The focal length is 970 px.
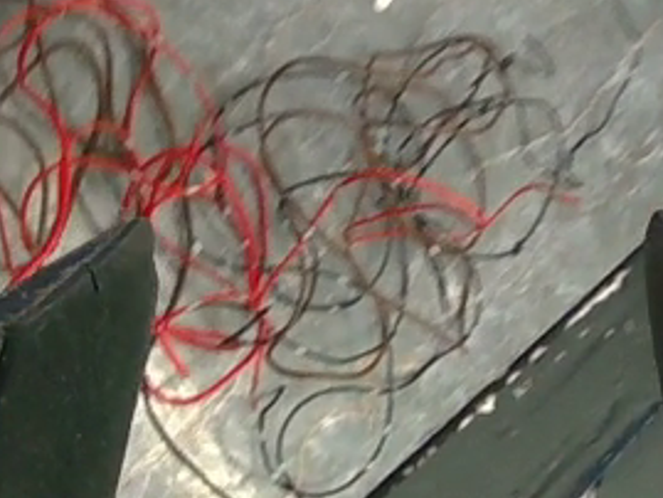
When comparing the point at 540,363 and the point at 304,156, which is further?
the point at 540,363

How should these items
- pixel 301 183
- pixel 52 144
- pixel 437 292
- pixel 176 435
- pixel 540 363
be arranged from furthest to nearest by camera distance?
1. pixel 540 363
2. pixel 437 292
3. pixel 301 183
4. pixel 176 435
5. pixel 52 144

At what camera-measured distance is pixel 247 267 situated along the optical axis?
12.83 inches

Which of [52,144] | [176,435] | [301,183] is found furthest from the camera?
[301,183]

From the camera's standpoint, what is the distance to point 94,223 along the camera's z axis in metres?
0.301

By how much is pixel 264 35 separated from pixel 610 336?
0.199 m

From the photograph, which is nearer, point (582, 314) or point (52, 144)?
point (52, 144)

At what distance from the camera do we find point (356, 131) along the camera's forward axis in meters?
0.348

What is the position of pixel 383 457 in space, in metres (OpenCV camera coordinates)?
(0.019, 0.073, 0.355)

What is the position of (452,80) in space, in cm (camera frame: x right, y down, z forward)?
(4.7, -6.6, 37.1)

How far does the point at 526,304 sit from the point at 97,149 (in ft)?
0.599

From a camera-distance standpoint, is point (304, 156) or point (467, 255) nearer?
point (304, 156)

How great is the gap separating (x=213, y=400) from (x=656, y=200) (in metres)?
0.227

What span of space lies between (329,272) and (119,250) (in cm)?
21.0

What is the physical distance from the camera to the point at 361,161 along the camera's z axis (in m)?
0.350

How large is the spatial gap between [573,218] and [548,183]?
2.0 centimetres

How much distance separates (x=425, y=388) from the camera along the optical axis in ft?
1.195

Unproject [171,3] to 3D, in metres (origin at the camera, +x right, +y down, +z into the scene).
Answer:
(-0.052, -0.080, 0.312)

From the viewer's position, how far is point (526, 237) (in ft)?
1.282

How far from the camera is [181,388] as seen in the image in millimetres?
316

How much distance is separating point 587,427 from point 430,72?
0.162 metres

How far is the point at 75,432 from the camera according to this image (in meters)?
0.118

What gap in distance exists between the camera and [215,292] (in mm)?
321
